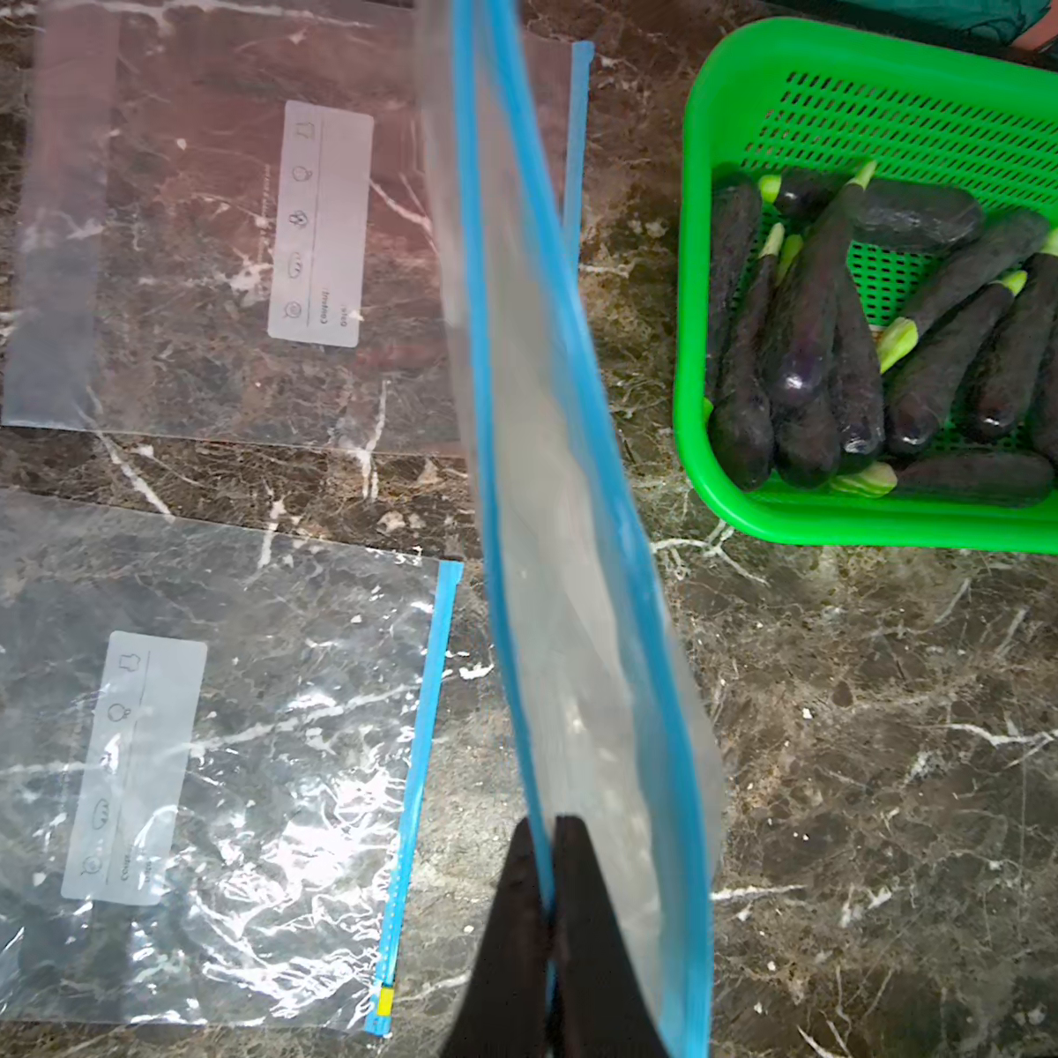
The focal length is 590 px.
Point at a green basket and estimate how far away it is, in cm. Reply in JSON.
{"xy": [809, 93], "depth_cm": 35.6}
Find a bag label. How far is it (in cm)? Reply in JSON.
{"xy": [151, 674], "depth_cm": 34.2}
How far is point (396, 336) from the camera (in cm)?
37.4
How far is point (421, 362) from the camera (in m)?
0.377
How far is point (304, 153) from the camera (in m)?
0.369
